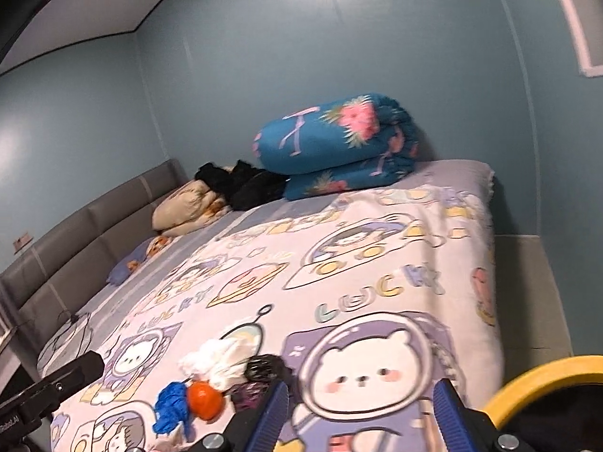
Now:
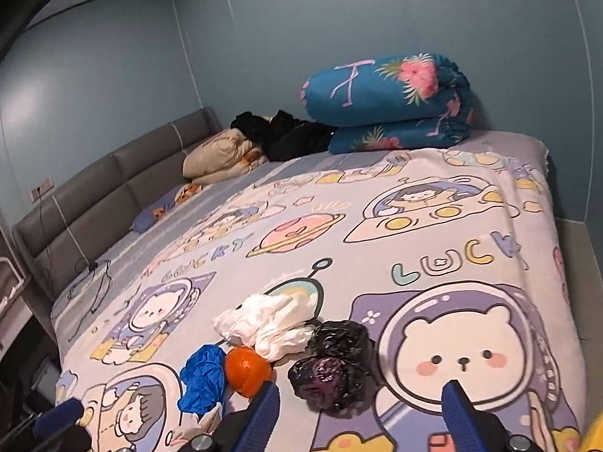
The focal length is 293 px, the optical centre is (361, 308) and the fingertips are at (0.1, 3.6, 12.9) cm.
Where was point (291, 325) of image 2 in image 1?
[237, 362]
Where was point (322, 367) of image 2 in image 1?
[250, 389]
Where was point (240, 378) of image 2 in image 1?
[197, 404]
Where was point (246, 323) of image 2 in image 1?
[203, 363]
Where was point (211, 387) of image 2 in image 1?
[177, 413]
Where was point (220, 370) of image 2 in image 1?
[184, 399]
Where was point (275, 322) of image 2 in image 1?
[224, 360]
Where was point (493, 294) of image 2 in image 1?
[396, 321]
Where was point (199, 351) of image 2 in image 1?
[168, 387]
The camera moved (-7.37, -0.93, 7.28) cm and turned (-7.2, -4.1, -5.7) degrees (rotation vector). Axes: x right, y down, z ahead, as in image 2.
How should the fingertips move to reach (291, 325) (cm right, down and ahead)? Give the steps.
Same point in image 1: (237, 362)
Lens distortion: too large to triangulate
Depth ≈ 33.0 cm
Right of the camera ≈ -8.1 cm
Down from the camera ≈ 2.0 cm
Offset = (right, down, depth) - fingertips = (-8.1, 2.0, 33.0) - (0.1, 3.6, 12.9) = (-8.2, -1.6, 20.1) cm
Between the fingers? no
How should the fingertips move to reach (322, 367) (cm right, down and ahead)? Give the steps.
Same point in image 1: (250, 389)
Lens distortion: too large to triangulate
Depth ≈ 23.5 cm
Right of the camera = (x - centre x) * depth / focal length = (322 - 361) * 23.5 / 293 = -3.1 cm
Down from the camera = (y - centre y) * depth / focal length = (367 - 308) * 23.5 / 293 = 4.7 cm
Offset = (right, down, depth) - fingertips = (-3.1, 4.7, 23.5) - (0.1, 3.6, 12.9) = (-3.2, 1.1, 10.6) cm
Between the fingers? no
